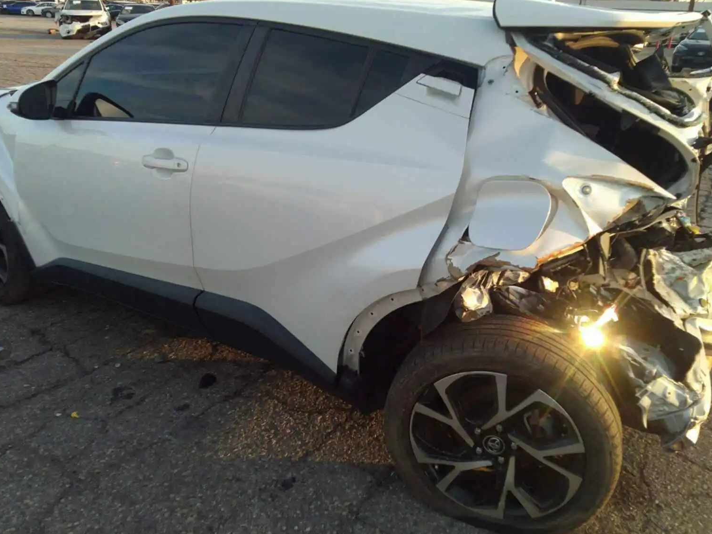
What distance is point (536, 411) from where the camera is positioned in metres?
2.16

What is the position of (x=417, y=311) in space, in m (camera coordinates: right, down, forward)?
(0.24, 0.18, 2.42)

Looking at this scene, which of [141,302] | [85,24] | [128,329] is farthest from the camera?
[85,24]

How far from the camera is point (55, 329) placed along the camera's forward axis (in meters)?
3.66

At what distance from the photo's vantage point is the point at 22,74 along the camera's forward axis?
1378 centimetres

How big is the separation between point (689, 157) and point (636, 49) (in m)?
0.83

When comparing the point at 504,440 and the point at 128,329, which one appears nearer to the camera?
the point at 504,440

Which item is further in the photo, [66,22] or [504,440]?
[66,22]

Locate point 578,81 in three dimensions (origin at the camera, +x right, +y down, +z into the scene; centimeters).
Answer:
(75, -62, 204)

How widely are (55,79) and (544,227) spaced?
107 inches

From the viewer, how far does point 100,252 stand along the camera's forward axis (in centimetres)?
317

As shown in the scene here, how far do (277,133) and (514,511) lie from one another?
1.72 metres

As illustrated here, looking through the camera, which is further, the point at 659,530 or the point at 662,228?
the point at 662,228

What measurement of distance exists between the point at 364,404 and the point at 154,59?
1.92 m

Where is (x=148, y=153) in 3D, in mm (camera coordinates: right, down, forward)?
(-941, -514, 2769)

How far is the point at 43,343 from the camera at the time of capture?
11.5 feet

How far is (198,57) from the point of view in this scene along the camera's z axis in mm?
2807

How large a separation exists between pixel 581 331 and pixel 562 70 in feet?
3.06

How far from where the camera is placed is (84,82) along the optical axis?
320 centimetres

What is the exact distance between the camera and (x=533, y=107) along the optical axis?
210 cm

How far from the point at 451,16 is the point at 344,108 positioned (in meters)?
0.54

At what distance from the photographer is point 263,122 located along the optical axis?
2.55 m

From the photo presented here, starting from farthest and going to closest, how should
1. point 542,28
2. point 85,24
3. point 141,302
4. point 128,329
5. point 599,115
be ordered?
point 85,24, point 128,329, point 141,302, point 599,115, point 542,28
